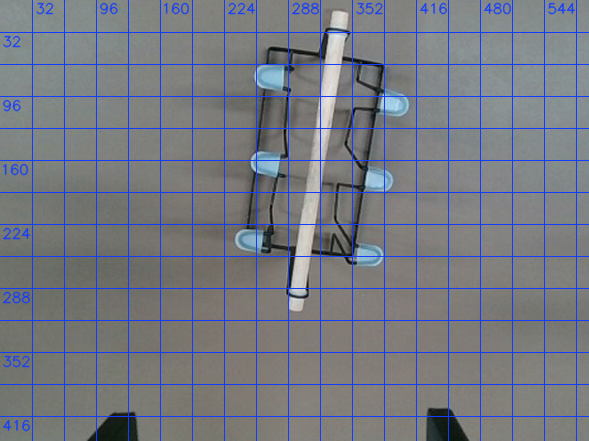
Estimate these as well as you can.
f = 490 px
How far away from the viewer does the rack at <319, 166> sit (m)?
0.459
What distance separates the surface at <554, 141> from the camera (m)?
0.565
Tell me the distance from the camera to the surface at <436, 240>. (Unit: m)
0.591
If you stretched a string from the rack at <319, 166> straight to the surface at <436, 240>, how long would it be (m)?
0.214
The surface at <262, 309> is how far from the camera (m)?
0.613
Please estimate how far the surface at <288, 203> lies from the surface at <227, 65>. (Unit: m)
0.171
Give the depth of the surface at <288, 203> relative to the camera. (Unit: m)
0.585
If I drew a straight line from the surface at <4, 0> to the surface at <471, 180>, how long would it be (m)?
0.558
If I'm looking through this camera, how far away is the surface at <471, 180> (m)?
0.576
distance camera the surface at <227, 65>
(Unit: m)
0.554
